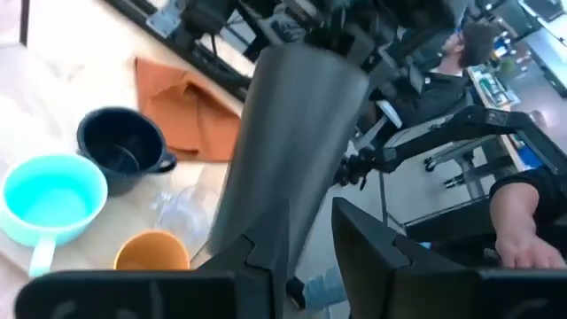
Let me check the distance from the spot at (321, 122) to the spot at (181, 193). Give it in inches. 16.7 inches.
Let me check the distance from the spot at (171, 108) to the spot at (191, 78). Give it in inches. 4.9 inches.
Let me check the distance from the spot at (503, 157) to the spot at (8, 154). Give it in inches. 161.8 inches.
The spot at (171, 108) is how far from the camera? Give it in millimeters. 574 millimeters.
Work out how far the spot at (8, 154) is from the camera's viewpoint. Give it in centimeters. 34.9 centimeters.
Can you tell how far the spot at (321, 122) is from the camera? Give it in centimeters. 15.7 centimeters.
